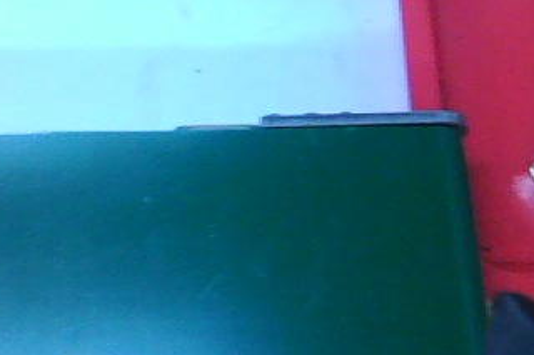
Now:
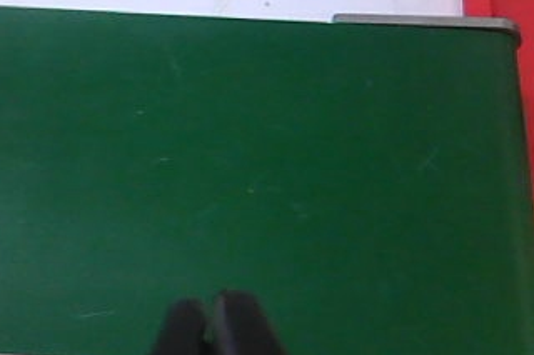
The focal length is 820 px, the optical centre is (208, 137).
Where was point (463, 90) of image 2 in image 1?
[406, 201]
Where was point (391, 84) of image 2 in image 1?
[327, 199]
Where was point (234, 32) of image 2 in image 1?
[152, 150]
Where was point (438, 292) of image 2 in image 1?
out of view
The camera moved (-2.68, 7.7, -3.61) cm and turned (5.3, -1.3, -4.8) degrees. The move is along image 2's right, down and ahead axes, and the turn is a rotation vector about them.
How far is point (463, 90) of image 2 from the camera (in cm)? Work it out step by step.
Match in image 1: (406, 201)
Lens distortion: small
Corrected for the turn = (406, 201) rotated by (-5.3, 1.3, 4.8) degrees = (419, 296)
Disparity in y = 296 - 90 = 206 px
Pixels from centre = 296 - 137 = 159 px
Depth = (focal length * move down - pixels from centre * move ahead) / disparity = (820 * 7.7 - 159 * (-3.61)) / 206 = (6314 - (-573.99)) / 206 = 6887.99 / 206 = 33.4 cm
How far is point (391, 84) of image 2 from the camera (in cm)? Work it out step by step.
Match in image 1: (327, 199)
Lens distortion: small
Corrected for the turn = (327, 199) rotated by (-5.3, 1.3, 4.8) degrees = (339, 287)
Disparity in y = 287 - 84 = 203 px
Pixels from centre = 287 - 137 = 150 px
Depth = (focal length * move down - pixels from centre * move ahead) / disparity = (820 * 7.7 - 150 * (-3.61)) / 203 = (6314 - (-541.5)) / 203 = 6855.5 / 203 = 33.8 cm
